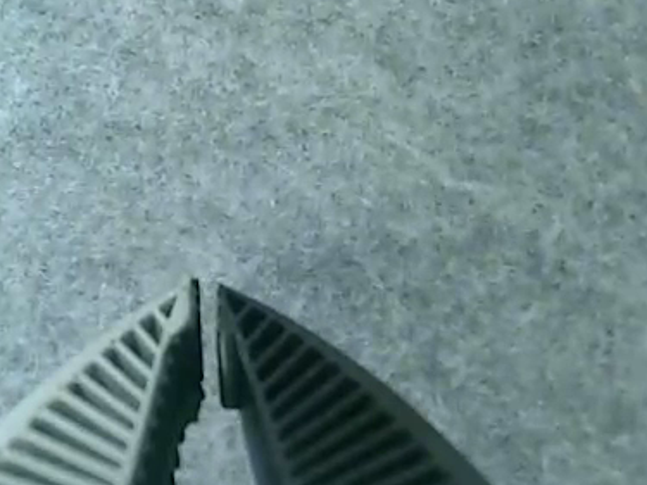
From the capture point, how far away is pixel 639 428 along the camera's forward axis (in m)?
0.18

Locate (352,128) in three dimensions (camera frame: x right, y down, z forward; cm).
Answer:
(0.7, -2.6, 17.8)

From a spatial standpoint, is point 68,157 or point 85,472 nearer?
point 85,472

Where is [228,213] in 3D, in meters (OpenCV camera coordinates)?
(-0.021, -0.007, 0.173)

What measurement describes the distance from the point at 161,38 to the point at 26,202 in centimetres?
4.7

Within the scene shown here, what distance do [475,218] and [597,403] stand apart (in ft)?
0.16

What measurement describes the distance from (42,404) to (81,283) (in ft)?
0.23

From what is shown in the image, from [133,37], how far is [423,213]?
7.7 centimetres

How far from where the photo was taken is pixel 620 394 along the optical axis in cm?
18.2

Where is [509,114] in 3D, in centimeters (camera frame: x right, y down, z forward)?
(4.4, -3.0, 18.4)

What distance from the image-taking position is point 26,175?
16.8cm

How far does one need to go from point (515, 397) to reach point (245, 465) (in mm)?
62

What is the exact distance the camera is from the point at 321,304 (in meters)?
0.17

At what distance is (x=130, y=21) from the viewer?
174 millimetres

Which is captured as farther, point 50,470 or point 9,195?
point 9,195

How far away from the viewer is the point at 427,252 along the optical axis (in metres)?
0.18

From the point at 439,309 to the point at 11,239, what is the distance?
0.10 m

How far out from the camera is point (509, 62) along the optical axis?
0.606 feet

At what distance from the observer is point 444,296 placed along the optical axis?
0.18 meters

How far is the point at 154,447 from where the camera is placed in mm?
100
